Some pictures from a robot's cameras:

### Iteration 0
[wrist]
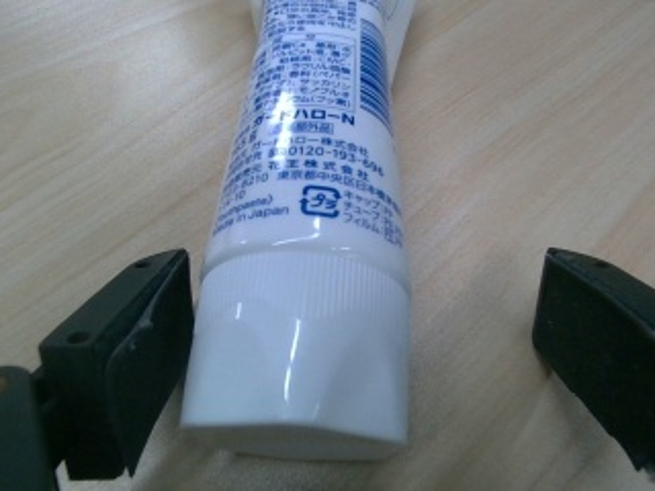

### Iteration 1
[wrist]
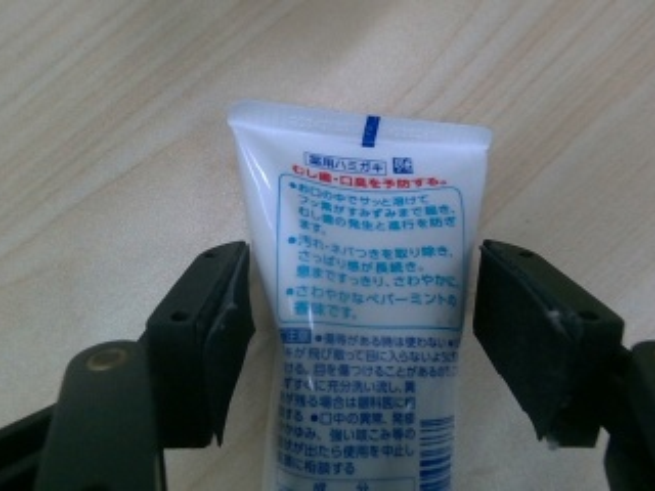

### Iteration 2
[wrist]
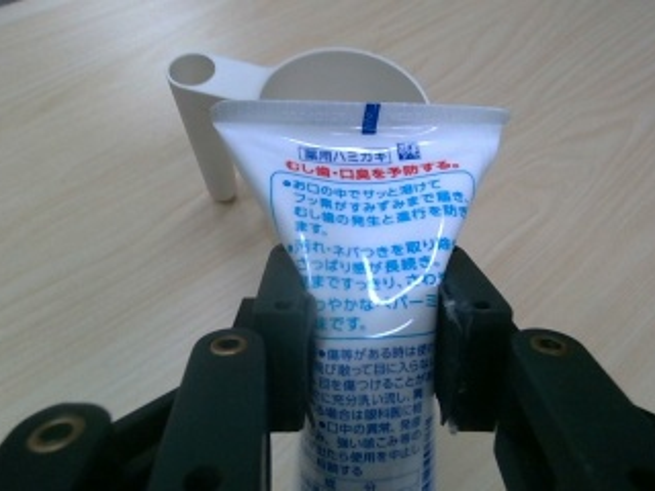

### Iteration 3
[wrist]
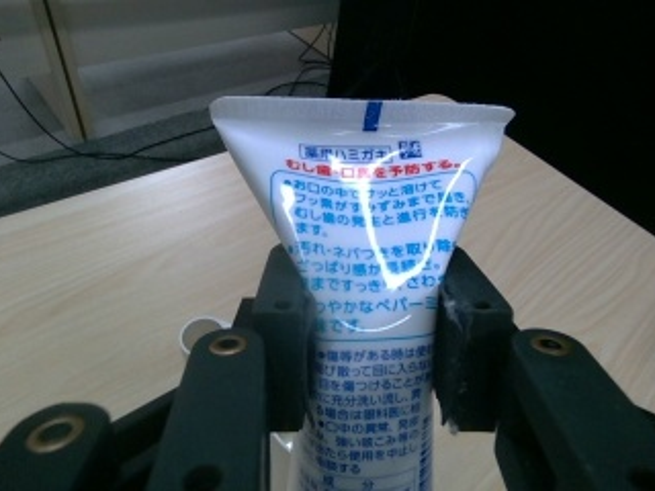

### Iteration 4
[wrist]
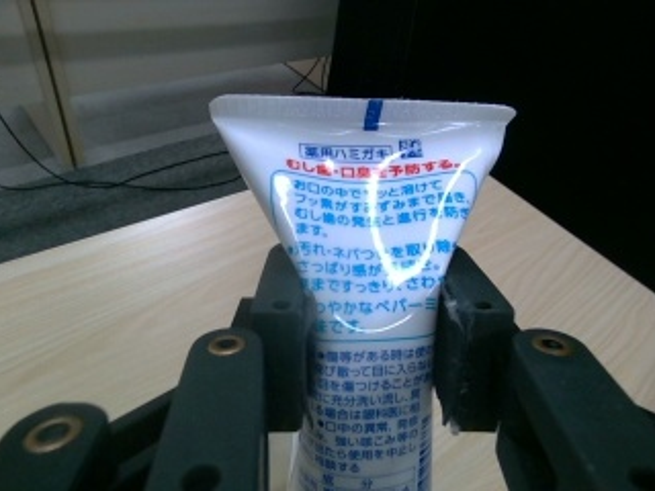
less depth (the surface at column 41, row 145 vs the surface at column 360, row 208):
the surface at column 360, row 208
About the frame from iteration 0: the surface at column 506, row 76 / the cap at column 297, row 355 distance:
5.0 inches
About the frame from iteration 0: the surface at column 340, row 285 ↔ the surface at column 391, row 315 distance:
0.4 inches
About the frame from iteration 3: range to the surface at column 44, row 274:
13.0 inches
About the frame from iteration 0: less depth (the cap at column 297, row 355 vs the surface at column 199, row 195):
the cap at column 297, row 355
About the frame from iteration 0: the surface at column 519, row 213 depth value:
4.9 inches
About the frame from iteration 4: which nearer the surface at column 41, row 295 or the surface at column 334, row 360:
the surface at column 334, row 360
